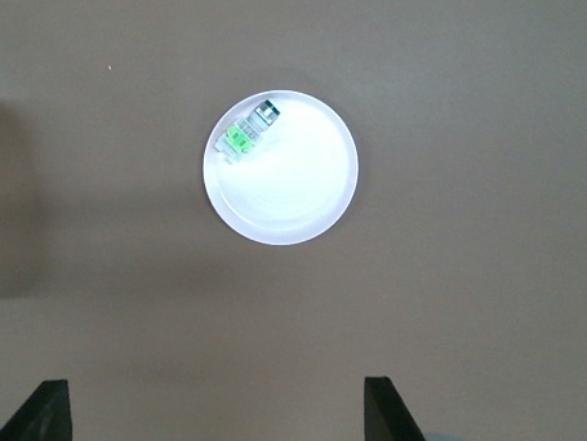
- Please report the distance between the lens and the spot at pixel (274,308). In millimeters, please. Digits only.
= 642
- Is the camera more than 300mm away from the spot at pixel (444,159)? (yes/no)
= yes
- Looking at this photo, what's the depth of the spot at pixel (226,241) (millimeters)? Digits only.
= 625
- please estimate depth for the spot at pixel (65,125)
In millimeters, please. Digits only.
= 594
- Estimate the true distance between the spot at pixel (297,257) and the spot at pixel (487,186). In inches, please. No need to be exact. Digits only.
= 10
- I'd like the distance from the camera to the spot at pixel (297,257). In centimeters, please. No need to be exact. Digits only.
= 63
